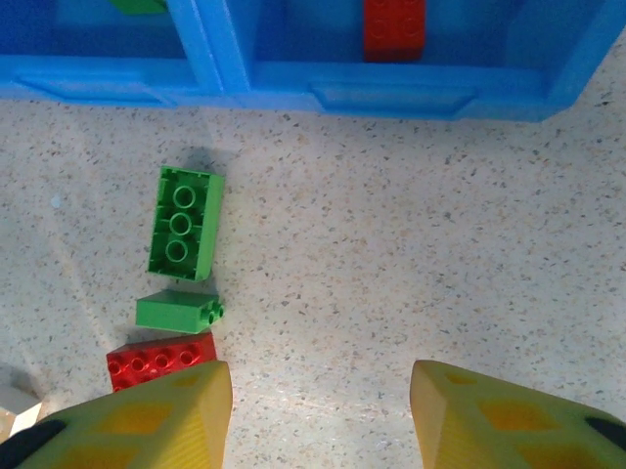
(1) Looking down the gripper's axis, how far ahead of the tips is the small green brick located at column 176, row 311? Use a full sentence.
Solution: The axial distance from the jaws to the small green brick located at column 176, row 311 is 0.106m.
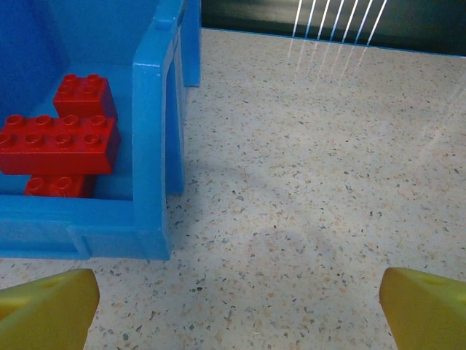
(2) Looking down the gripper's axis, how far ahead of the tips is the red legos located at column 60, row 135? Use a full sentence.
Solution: The axial distance from the jaws to the red legos located at column 60, row 135 is 0.091m.
